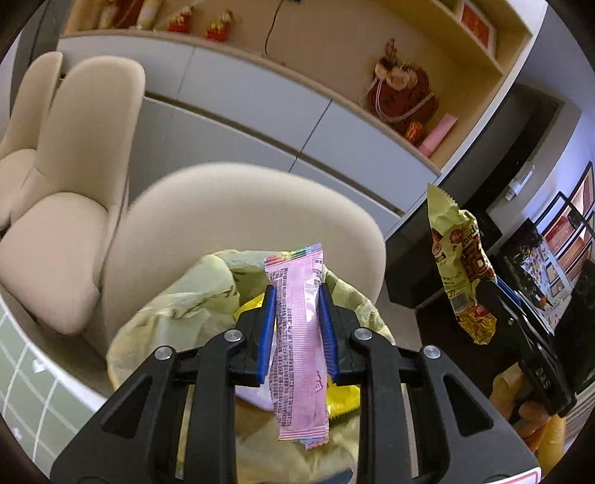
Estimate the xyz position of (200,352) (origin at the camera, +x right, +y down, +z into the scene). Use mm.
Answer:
(-33, 40, 68)

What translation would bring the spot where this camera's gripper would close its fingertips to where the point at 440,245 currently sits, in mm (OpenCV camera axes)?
(102, -30, 6)

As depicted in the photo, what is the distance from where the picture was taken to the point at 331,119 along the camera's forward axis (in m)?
0.556

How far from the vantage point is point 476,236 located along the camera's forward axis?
0.115 m

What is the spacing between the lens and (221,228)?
0.208 metres

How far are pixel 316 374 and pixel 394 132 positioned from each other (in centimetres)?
67.0

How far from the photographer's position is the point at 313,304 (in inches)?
4.49

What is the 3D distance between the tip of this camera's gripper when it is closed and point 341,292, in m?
0.137

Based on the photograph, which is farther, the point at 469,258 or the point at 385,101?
the point at 385,101

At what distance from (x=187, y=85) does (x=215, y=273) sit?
610mm

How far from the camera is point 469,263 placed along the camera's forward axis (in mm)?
127

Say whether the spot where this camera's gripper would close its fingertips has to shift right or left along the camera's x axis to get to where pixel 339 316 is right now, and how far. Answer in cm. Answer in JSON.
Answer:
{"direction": "right", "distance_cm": 2.0}

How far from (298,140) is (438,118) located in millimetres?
580

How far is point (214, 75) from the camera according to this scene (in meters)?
0.481

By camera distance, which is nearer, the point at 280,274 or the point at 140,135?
the point at 280,274

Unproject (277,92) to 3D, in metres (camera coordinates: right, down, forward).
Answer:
(-0.045, -0.383, 0.517)

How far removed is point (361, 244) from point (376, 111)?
70.9cm

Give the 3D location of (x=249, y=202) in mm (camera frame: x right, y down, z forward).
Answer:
(-44, -34, 217)

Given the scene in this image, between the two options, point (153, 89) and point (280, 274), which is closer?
point (280, 274)

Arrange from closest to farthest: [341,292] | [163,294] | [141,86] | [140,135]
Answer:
[163,294] < [341,292] < [141,86] < [140,135]

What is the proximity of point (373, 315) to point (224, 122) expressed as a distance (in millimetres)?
617

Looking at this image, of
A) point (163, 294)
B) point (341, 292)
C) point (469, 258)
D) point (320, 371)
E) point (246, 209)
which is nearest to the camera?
point (320, 371)

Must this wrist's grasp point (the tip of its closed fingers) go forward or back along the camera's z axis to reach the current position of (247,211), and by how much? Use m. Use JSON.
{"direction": "forward", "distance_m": 0.088}

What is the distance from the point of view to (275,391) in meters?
0.087

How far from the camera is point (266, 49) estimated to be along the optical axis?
62.5cm

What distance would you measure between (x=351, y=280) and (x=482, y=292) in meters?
0.197

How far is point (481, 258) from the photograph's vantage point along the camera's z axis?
0.115 meters
